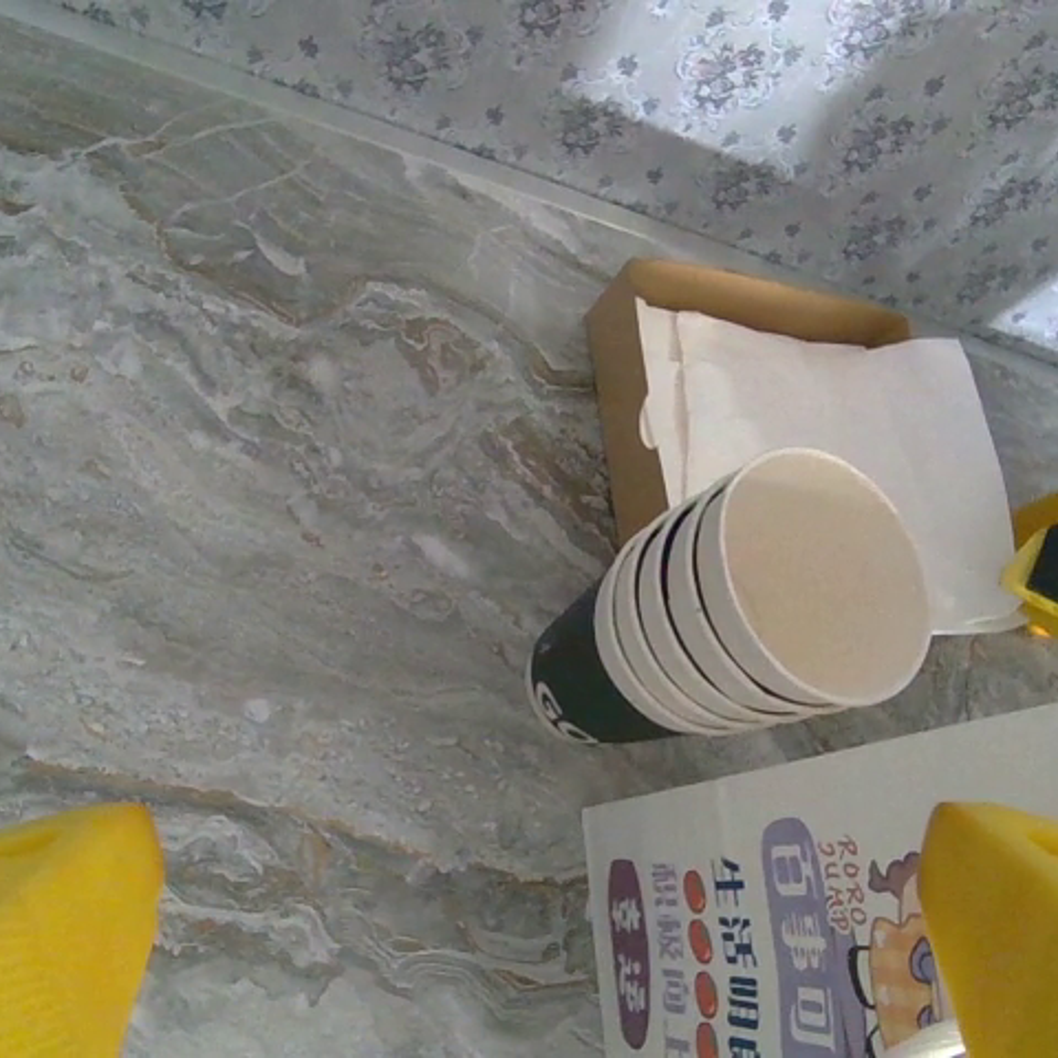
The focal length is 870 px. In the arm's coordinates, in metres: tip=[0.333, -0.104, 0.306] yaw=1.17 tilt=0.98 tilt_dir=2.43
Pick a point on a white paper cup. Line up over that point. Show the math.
White paper cup: pixel (812, 585)
Where the gripper would land: (223, 933)
Offset right in the picture ≈ 0.179 m
Offset up in the picture ≈ 0.118 m
Picture right, in the arm's axes = (cos(yaw), sin(yaw)) = (cos(1.17), sin(1.17)) = (0.390, 0.921)
Picture up, in the arm's axes = (-sin(yaw), cos(yaw)) = (-0.921, 0.390)
Move = offset right * picture right + offset up * picture up = 0.179 * (0.390, 0.921) + 0.118 * (-0.921, 0.390) = (-0.039, 0.211) m
New position = tip + move = (0.333, -0.104) + (-0.039, 0.211) = (0.294, 0.107) m
Length of the move = sqrt((-0.039)^2 + 0.211^2) = 0.215 m
Lined up before the move (within 0.02 m)? 0.215 >= 0.02, so no
